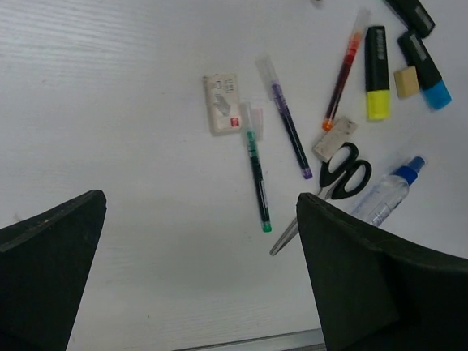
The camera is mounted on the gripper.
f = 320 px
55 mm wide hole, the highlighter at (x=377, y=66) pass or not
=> Yes
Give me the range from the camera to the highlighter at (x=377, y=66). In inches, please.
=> 14 in from the camera.
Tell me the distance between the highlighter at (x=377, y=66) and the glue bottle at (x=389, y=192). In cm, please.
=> About 14 cm apart.
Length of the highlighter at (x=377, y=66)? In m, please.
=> It's 0.10 m long.
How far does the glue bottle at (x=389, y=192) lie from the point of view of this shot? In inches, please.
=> That's 14 in.
